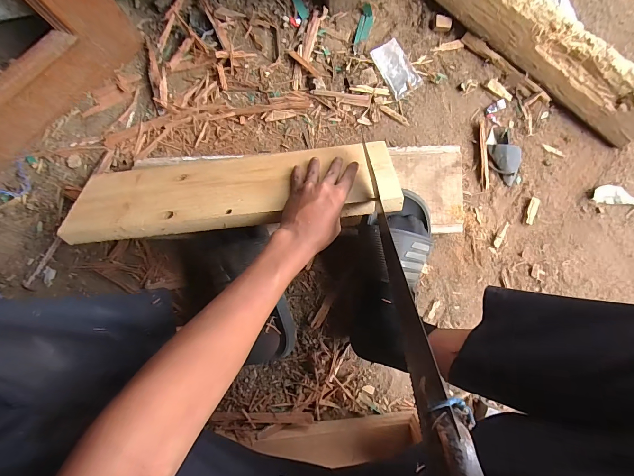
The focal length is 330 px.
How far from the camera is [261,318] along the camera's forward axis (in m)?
0.31

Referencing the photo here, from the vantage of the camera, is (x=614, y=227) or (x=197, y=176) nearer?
(x=197, y=176)

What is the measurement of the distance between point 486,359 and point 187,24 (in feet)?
2.39

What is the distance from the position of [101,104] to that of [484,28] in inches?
27.74

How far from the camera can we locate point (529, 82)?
0.57m

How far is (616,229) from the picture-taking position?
0.55 metres

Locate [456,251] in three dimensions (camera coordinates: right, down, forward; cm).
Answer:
(24.3, 2.3, 56.8)

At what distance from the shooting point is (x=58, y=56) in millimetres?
536

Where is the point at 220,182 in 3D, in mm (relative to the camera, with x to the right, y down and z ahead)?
(-139, -80, 471)

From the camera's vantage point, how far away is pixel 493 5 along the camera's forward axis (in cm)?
54.9

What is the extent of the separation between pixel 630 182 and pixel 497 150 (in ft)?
0.74

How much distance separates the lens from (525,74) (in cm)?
56.5

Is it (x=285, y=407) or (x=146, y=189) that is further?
(x=285, y=407)

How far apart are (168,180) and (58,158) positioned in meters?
0.28

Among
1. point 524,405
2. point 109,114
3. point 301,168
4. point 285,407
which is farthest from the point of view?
point 109,114

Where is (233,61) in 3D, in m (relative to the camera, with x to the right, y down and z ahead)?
(-0.154, -0.326, 0.602)

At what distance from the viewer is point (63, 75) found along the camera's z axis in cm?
56.1

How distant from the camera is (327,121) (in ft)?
1.96

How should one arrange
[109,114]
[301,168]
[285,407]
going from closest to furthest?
[301,168] < [285,407] < [109,114]

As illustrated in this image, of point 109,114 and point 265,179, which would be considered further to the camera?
point 109,114

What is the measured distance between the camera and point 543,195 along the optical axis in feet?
1.86

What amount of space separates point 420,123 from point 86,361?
23.11 inches

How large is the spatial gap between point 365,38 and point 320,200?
404 mm
